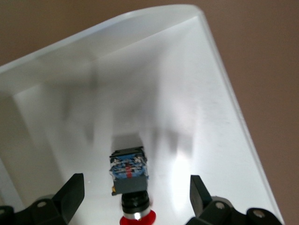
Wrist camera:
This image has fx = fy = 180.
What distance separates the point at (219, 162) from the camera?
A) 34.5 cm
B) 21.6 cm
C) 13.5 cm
B) 21.6 cm
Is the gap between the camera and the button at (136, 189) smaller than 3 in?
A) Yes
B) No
B) No
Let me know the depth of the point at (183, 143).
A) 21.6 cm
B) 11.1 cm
A) 21.6 cm
